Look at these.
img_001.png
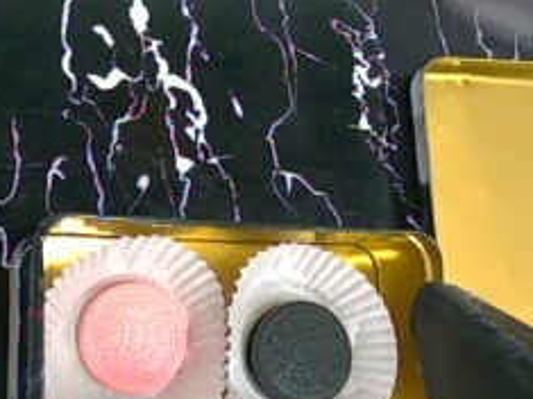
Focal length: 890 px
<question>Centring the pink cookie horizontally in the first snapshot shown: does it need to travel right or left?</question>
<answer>right</answer>
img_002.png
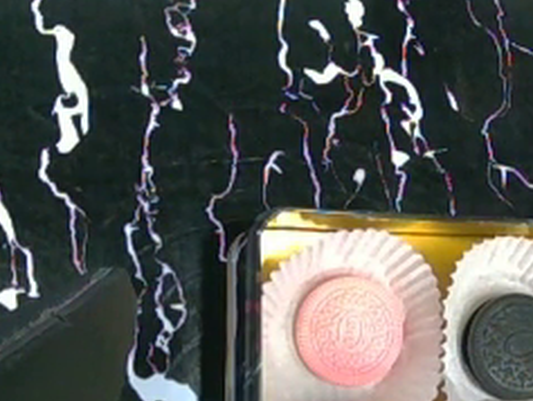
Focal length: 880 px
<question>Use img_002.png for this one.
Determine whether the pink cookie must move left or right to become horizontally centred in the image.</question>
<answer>left</answer>
